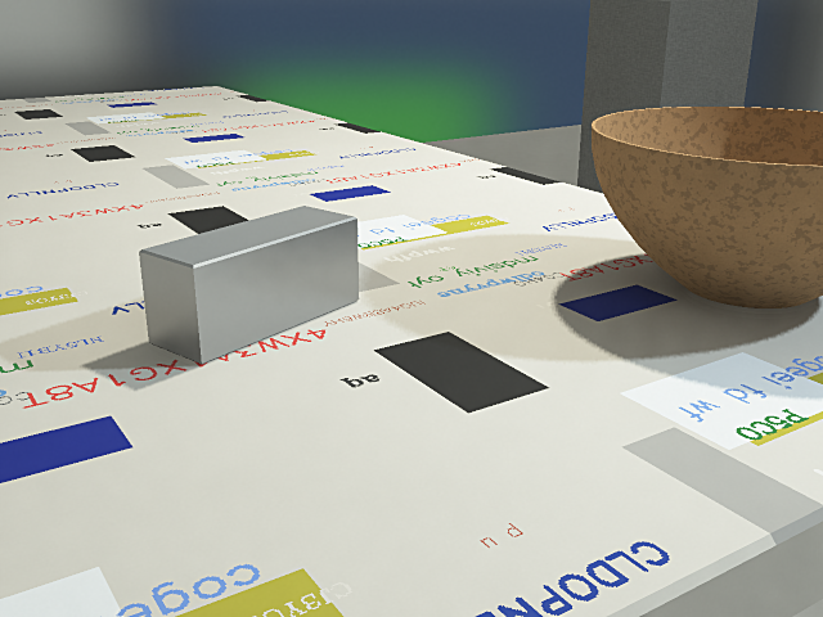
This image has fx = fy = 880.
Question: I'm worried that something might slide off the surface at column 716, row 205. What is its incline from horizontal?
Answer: 76°

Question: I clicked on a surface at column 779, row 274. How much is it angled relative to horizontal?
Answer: 49°

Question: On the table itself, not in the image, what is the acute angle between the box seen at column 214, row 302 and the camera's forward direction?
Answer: 38°

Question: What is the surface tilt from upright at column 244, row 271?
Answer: 0°

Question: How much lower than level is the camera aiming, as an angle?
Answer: 21°

